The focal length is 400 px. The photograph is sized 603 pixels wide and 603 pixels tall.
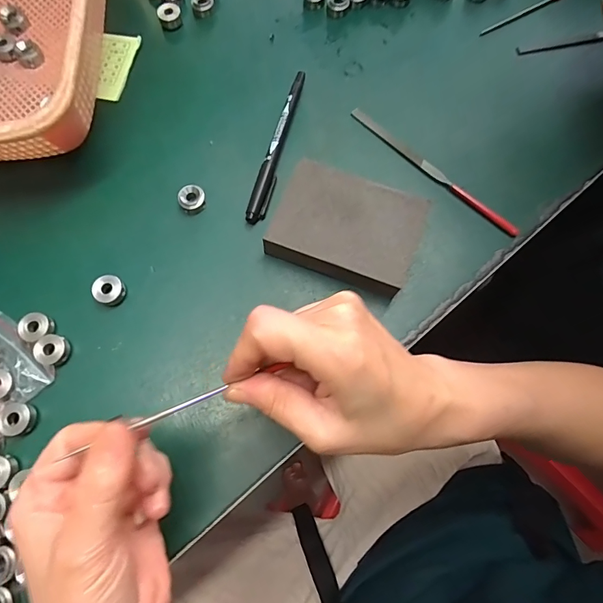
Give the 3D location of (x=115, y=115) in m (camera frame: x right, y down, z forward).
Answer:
(-0.152, -0.152, 0.320)

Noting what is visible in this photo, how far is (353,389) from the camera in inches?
6.54

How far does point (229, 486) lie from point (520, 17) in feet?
1.426

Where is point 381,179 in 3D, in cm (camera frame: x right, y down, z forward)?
(6.1, -9.5, 31.3)

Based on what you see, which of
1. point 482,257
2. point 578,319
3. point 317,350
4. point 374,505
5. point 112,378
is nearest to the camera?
point 317,350

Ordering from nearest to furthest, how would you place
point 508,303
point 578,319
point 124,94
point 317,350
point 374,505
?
point 317,350, point 124,94, point 374,505, point 578,319, point 508,303

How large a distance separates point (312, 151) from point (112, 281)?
7.11 inches

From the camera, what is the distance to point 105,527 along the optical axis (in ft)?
0.511

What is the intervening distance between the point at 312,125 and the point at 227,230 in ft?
0.368

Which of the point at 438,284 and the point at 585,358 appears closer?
the point at 438,284

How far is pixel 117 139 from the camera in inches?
12.35

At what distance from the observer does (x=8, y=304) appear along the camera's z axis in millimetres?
276

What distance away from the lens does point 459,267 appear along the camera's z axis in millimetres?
292

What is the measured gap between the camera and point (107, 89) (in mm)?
325

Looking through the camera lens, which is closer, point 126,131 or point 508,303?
point 126,131

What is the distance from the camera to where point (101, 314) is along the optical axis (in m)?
0.274

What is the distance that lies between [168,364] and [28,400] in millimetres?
88

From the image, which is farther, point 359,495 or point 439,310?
point 359,495

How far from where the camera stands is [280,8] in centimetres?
36.1

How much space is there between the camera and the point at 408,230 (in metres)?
0.270

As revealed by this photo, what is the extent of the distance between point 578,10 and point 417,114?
17.2cm

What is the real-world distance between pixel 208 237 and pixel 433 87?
0.738ft

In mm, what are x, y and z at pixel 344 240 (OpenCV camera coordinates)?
(28, -41, 268)
